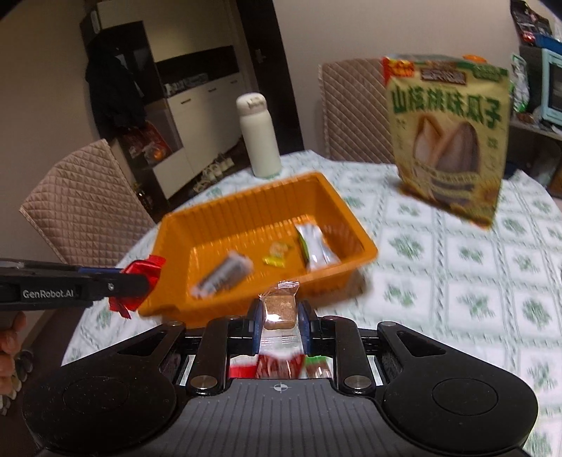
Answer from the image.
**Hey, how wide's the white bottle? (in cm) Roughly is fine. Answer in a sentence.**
To grasp the white bottle, the gripper must open about 7 centimetres.

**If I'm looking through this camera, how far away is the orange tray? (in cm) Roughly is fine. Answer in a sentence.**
The orange tray has a depth from the camera of 42 centimetres.

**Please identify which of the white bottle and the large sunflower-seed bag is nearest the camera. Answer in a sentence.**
Looking at the white bottle and the large sunflower-seed bag, what sits nearer the lens is the large sunflower-seed bag.

